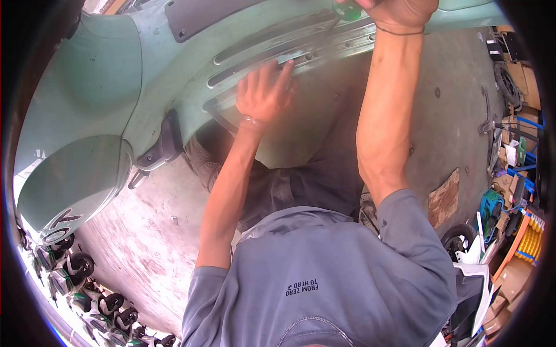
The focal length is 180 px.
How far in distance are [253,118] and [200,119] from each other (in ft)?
0.343

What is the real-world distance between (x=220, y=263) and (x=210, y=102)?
296 mm

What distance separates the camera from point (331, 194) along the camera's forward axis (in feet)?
1.486

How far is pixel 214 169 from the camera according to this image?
44.7 cm

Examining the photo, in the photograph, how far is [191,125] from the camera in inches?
12.24

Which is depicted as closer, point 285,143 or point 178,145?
point 178,145

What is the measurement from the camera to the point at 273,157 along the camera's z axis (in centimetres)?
73.2

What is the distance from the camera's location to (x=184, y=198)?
2.605ft

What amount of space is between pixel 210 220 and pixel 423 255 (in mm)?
346

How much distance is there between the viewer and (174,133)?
0.974ft

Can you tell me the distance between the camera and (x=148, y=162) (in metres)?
0.316

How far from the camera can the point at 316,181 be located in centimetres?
46.7

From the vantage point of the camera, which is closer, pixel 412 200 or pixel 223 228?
pixel 412 200

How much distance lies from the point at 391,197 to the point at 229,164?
28.7 cm

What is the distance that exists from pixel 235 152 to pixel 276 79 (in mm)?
159

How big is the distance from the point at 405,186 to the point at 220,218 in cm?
32.0

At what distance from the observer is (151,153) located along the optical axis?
12.33 inches

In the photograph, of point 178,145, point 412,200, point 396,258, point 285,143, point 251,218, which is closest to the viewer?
point 396,258

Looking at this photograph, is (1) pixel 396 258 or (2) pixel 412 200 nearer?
(1) pixel 396 258

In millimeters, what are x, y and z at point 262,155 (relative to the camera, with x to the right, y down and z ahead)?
(-65, -69, 733)

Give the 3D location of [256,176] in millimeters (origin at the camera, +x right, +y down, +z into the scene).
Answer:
(-63, 11, 502)

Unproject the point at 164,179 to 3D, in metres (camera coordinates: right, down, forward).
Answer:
(-0.561, 0.036, 0.747)

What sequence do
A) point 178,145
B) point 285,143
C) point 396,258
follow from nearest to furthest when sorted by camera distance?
point 396,258
point 178,145
point 285,143
